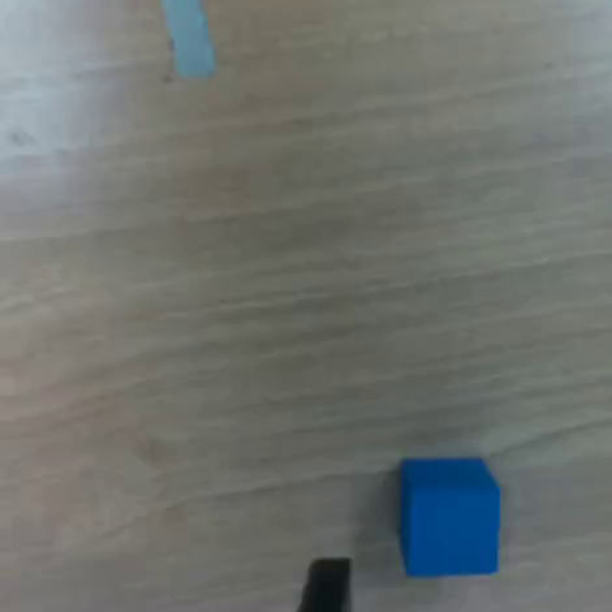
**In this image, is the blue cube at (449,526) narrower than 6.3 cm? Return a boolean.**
True

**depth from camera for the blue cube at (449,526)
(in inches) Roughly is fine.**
9 in

